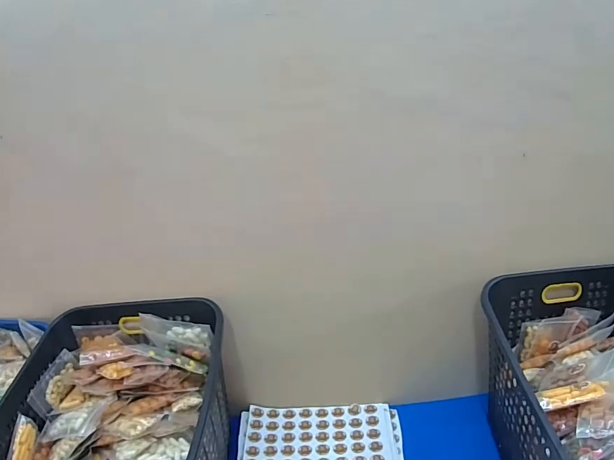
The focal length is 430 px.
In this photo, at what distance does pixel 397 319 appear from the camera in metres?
0.878

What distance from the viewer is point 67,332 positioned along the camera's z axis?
0.854 metres

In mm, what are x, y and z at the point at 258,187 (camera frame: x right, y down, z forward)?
(-91, -80, 806)

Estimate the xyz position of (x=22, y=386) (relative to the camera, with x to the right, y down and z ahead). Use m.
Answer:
(-0.590, 0.302, 0.699)

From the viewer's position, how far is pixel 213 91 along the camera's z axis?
0.744m

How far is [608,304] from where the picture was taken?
0.822 m

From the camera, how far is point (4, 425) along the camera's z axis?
0.623 metres

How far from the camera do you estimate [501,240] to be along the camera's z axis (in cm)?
79.3

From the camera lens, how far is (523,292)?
830 millimetres

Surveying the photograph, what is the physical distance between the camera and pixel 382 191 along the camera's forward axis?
0.786 meters

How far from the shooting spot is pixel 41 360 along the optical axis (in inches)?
30.83
